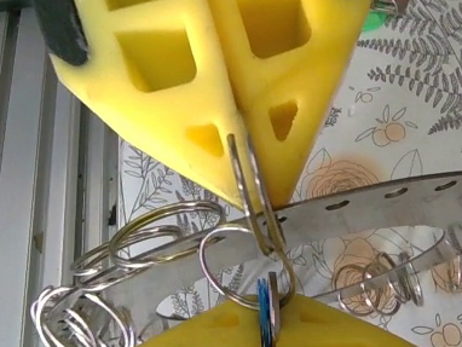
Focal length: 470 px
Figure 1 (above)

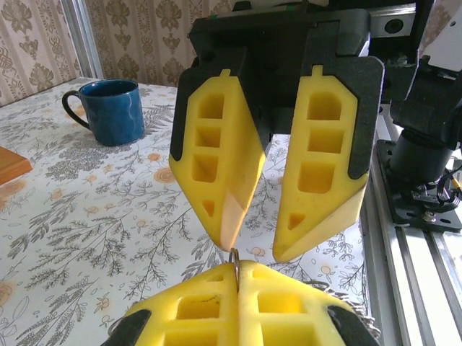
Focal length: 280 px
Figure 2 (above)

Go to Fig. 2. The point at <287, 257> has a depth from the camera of 0.093 m.
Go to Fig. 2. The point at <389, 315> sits 0.235 m from the camera.
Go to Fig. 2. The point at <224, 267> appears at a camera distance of 0.086 m.
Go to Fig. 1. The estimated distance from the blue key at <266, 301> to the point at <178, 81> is 0.041 m.
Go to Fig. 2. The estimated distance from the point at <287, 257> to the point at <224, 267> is 0.022 m.
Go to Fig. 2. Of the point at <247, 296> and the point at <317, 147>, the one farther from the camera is the point at <317, 147>.
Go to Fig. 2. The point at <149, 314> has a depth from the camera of 0.062 m.
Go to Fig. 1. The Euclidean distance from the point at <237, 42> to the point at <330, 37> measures 0.015 m.
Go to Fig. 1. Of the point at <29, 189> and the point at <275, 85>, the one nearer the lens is the point at <275, 85>.
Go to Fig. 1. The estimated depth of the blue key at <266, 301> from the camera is 0.085 m.
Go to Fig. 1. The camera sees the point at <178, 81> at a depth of 0.081 m.
